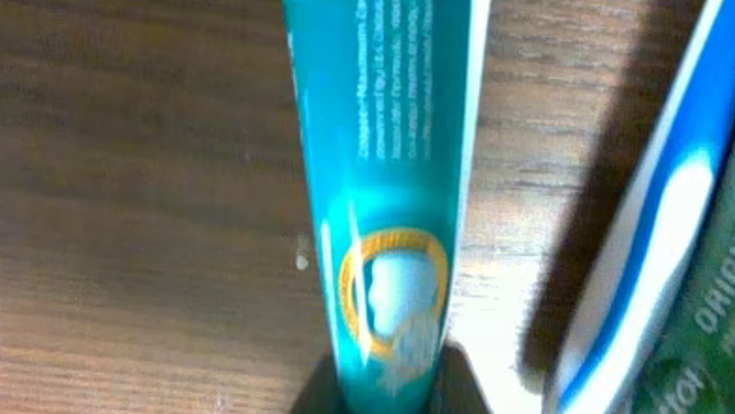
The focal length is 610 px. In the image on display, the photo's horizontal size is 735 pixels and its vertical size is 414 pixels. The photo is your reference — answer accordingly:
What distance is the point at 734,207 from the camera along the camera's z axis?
0.259 ft

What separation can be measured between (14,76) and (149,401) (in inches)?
2.25

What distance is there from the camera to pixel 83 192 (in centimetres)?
9.3

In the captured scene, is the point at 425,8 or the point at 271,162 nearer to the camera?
the point at 425,8

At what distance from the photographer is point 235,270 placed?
0.319 feet

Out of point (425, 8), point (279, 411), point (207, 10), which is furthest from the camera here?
point (279, 411)

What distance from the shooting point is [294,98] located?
8.8cm

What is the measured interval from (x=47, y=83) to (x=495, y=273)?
0.07m

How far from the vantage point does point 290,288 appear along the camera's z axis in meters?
0.10

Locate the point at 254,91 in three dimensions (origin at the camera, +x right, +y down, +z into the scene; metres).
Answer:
(-0.016, -0.017, 0.087)

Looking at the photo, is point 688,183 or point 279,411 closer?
point 688,183

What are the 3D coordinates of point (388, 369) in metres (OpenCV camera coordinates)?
(0.003, 0.020, 0.077)

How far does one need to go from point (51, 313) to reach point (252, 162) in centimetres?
4.3

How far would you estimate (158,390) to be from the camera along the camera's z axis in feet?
0.34

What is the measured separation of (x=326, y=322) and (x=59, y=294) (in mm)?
43

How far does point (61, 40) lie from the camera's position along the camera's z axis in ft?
0.28

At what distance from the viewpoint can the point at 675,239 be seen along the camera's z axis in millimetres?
82

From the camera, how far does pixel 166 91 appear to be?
0.09m

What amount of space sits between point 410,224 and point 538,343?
43mm

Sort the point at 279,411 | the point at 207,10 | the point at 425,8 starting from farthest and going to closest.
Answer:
the point at 279,411 > the point at 207,10 > the point at 425,8

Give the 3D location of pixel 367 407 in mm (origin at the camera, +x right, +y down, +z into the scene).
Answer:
(0, 25, 79)
